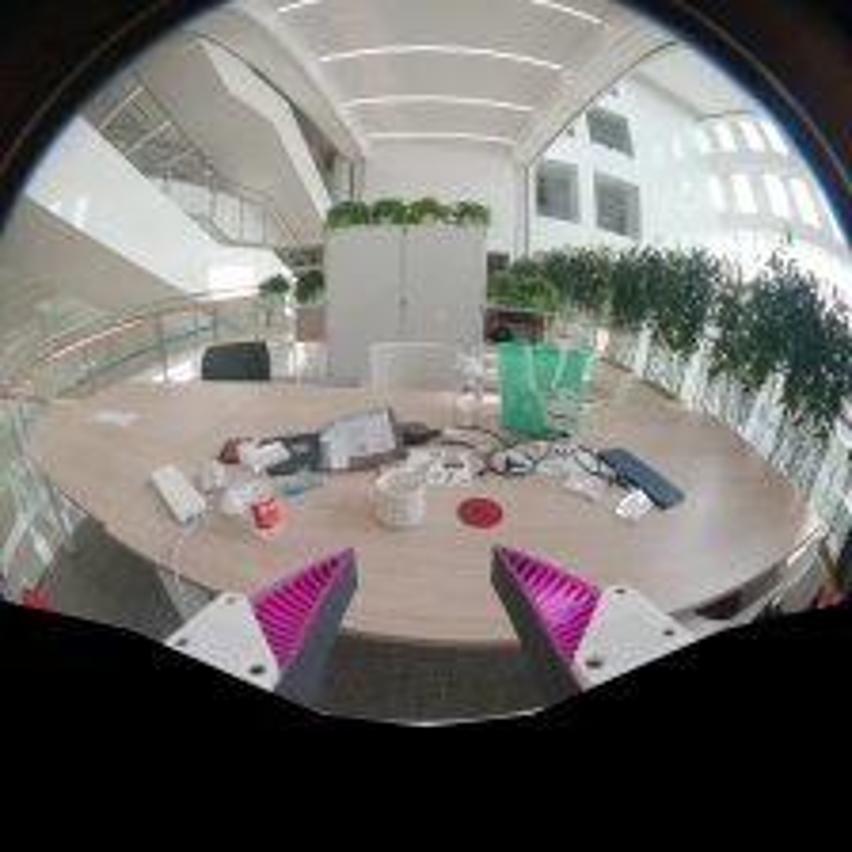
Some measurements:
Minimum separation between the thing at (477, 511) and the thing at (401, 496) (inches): 2.6
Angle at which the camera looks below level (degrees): 24
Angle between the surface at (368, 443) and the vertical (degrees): 75
